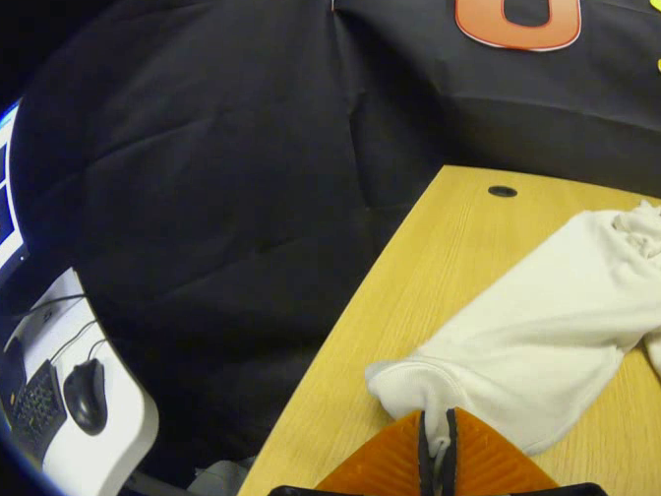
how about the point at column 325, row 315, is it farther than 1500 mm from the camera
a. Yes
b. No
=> b. No
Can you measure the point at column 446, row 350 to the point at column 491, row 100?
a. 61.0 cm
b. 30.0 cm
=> a. 61.0 cm
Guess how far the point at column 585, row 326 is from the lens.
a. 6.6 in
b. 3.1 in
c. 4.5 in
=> a. 6.6 in
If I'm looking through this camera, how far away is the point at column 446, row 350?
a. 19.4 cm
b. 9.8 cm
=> a. 19.4 cm
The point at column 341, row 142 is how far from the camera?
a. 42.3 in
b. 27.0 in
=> b. 27.0 in
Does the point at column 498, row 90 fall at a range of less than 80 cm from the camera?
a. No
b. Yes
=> b. Yes
